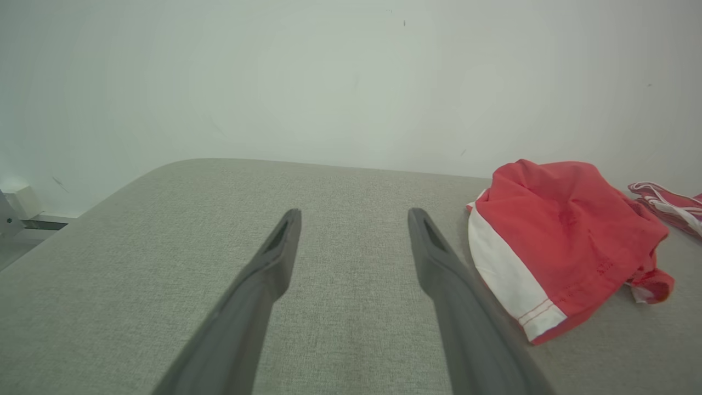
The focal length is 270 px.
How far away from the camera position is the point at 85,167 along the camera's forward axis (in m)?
0.636

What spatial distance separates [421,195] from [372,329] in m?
0.226

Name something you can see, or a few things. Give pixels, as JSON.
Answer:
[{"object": "pale box", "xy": [21, 200]}]

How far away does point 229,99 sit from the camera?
56.7cm

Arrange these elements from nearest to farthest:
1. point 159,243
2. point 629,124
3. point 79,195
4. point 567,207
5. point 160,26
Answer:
1. point 567,207
2. point 159,243
3. point 160,26
4. point 629,124
5. point 79,195

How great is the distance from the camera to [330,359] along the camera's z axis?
0.600ft

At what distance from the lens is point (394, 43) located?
20.46 inches

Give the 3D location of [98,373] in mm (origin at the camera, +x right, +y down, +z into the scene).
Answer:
(-168, 109, 165)

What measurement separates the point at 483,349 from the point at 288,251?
2.41 inches

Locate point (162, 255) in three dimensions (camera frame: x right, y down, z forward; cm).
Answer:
(-18.1, 4.4, 24.9)

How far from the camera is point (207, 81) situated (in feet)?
1.802

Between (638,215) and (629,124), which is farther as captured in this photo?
(629,124)

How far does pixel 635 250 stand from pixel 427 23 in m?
0.505

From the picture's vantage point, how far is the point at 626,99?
0.563 metres

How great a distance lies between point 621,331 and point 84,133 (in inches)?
38.74

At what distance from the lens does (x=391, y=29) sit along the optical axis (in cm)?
50.8

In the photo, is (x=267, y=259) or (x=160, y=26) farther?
(x=160, y=26)

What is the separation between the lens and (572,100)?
1.862 feet
